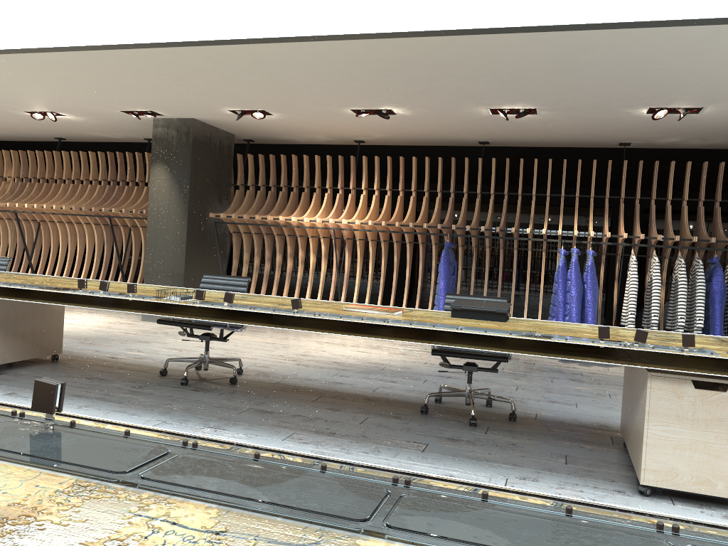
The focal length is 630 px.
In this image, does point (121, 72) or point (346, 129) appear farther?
point (346, 129)

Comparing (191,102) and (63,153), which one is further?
(63,153)

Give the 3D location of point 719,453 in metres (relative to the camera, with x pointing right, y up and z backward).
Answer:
(1.73, -0.93, -3.06)

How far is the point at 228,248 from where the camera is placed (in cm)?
984

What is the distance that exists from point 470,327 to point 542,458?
0.91 metres

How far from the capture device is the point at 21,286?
433 cm

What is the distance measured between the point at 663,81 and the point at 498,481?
3957mm

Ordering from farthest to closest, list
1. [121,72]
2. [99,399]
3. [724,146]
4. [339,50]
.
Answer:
[724,146] → [121,72] → [339,50] → [99,399]

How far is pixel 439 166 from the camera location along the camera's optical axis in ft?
28.6

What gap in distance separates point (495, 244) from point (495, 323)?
11631 millimetres

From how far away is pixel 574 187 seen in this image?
14217mm

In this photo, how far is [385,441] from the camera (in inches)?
150

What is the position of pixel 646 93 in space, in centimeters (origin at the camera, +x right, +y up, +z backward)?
(262, 157, -585)

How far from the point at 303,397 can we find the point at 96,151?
34.8ft

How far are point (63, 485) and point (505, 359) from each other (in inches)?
142

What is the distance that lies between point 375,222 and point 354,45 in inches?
141

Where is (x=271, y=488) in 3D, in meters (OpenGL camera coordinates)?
(-0.15, -0.36, -0.99)

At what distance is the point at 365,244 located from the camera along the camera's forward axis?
16213 mm

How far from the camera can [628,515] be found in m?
1.01

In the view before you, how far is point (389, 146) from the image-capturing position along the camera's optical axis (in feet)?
34.0

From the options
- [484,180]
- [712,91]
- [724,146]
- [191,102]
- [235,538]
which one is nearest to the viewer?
[235,538]

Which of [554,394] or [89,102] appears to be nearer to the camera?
[554,394]

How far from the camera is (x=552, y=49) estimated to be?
482cm
